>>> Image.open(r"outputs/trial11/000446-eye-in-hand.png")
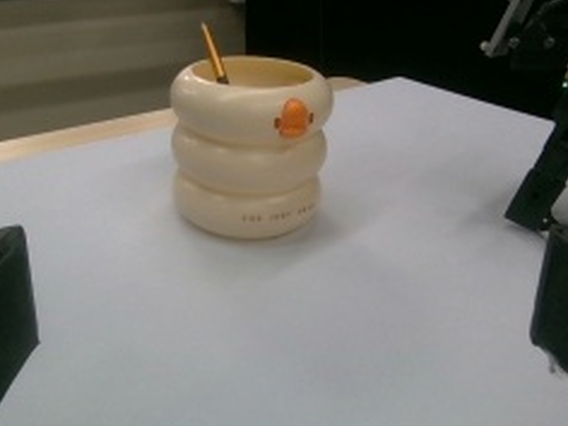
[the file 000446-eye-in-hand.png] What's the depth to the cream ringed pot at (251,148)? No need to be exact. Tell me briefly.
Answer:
Roughly 30 cm.
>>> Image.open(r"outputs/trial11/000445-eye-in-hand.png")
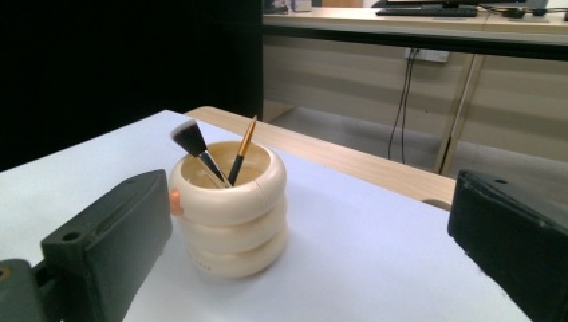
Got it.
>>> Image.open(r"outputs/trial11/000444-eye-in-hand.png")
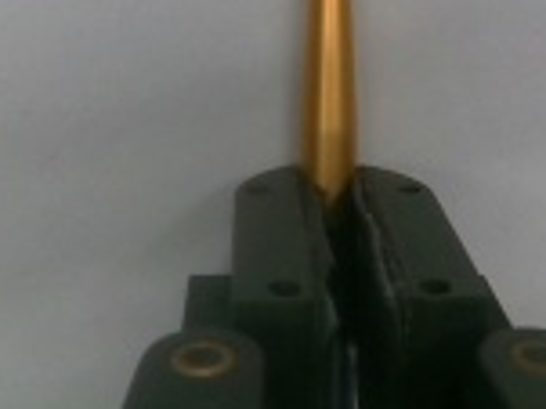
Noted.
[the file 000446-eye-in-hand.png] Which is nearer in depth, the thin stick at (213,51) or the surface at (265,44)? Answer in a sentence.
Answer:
Pretty sure it's the thin stick at (213,51).
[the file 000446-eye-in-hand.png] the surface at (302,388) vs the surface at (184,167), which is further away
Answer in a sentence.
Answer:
The surface at (184,167) sits farther back.
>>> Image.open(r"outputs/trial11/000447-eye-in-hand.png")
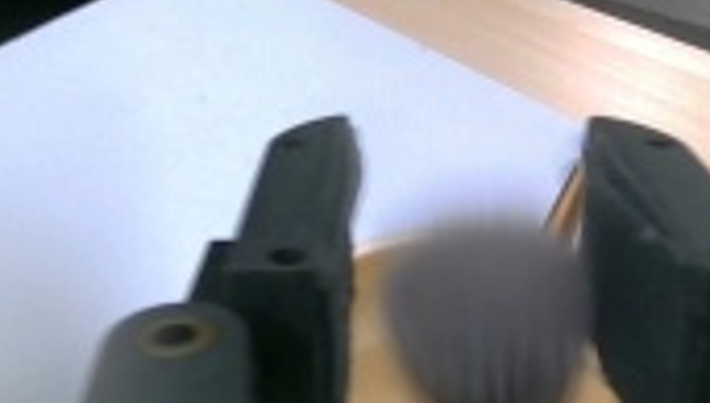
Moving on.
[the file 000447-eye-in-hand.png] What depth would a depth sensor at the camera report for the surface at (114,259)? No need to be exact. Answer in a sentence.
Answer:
The depth is 34 cm.
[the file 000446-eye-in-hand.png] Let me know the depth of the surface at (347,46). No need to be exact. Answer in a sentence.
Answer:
The depth is 151 cm.
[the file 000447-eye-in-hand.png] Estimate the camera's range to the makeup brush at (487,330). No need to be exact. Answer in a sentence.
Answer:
Its depth is about 10 cm.
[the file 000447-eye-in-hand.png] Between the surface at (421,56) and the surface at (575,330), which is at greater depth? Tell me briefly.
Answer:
The surface at (421,56).
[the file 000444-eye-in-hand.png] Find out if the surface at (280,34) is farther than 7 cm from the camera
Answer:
yes
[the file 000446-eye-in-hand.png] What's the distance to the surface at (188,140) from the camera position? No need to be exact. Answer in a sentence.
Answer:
That's 32 cm.
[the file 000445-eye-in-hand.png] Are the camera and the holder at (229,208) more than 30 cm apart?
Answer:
no
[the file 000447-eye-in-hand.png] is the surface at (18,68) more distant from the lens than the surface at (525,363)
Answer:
yes
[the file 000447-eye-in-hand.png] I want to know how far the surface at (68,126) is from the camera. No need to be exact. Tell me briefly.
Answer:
About 41 cm from the camera.
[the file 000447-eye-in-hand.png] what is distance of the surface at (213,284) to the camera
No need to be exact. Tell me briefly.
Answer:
Roughly 8 cm.
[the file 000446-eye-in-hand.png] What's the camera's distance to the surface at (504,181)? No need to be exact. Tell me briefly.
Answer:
About 45 cm from the camera.
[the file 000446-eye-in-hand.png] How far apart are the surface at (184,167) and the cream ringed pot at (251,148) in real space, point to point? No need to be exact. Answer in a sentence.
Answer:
I'd say 5 cm.
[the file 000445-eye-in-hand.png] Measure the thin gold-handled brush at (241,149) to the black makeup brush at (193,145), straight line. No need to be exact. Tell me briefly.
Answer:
Looks like 4 cm.
